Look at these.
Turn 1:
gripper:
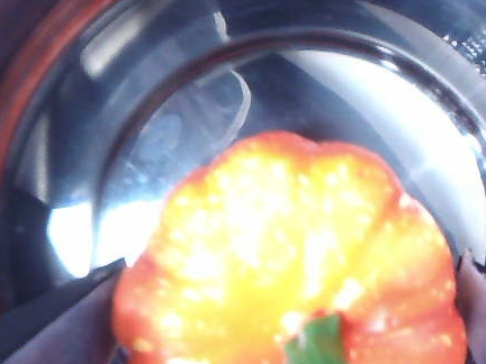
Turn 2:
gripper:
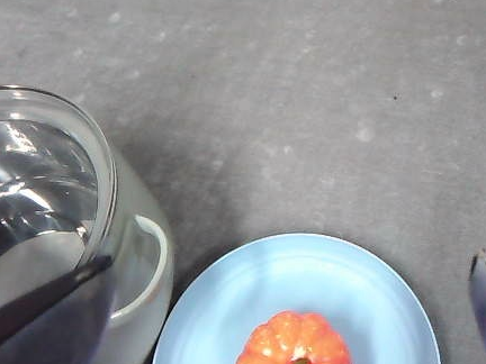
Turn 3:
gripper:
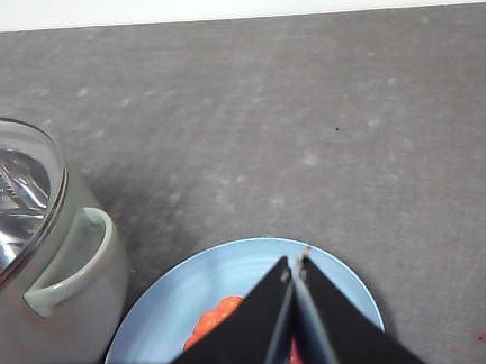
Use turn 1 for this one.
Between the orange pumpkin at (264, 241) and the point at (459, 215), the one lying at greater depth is the point at (459, 215).
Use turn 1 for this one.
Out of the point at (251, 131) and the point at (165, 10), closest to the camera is the point at (165, 10).
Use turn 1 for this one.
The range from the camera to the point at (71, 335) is 9 cm.
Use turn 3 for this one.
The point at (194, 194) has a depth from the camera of 52 cm.
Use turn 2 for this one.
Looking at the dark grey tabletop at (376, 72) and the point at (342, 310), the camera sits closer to the point at (342, 310).
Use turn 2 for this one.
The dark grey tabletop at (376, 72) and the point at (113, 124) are 28 cm apart.
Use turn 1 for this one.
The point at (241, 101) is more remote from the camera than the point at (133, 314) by 8 cm.
